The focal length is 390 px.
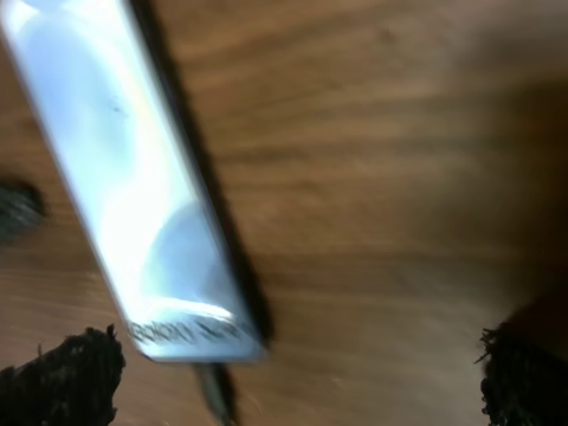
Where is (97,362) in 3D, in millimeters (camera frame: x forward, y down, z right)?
(86, 32, -40)

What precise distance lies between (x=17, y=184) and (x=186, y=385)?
0.133 metres

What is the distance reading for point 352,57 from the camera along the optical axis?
0.313 ft

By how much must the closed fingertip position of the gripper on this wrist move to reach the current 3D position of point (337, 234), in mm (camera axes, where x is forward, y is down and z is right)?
(17, -28, 9)

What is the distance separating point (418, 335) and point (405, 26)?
8.1 centimetres

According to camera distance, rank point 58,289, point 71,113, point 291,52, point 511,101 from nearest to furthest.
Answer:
point 511,101 < point 291,52 < point 71,113 < point 58,289

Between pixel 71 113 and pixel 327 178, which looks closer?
pixel 327 178

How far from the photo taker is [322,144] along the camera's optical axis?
106 millimetres

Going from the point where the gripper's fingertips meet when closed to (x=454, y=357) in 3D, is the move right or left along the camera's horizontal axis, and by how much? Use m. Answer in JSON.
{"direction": "right", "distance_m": 0.041}

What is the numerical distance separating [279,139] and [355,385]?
82 millimetres

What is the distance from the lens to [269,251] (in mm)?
127

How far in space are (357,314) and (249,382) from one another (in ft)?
0.203

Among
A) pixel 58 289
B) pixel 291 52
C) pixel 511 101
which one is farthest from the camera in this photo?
pixel 58 289

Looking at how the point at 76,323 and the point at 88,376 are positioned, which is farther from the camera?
the point at 76,323

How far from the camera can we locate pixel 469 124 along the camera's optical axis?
85 millimetres

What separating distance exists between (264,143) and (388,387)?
84 mm

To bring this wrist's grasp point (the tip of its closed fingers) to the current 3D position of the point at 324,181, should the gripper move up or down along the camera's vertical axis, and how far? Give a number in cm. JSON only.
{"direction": "up", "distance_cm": 4.3}

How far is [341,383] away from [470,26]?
4.34 inches

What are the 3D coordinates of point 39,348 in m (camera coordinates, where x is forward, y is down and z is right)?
(0.249, 0.085, -0.152)

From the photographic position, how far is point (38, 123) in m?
0.178

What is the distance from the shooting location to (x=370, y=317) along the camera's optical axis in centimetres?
11.3

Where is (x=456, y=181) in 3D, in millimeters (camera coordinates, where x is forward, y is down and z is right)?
(90, -8, 42)

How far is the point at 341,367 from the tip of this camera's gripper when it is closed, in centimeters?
3.6

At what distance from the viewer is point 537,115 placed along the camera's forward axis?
7.7 centimetres

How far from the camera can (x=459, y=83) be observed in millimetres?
84

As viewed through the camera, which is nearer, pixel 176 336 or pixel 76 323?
pixel 176 336

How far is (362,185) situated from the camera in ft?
0.338
